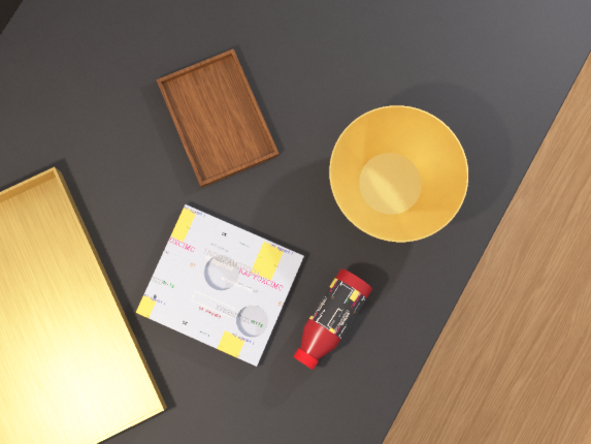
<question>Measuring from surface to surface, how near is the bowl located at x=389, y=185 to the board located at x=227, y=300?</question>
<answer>3.3 inches.</answer>
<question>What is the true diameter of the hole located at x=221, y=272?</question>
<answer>1.8 inches.</answer>
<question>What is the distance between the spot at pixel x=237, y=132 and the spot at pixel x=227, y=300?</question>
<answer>9.0 inches.</answer>
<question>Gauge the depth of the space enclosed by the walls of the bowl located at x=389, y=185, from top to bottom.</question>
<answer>2.8 inches.</answer>
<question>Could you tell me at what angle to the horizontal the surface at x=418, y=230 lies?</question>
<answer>62 deg.</answer>
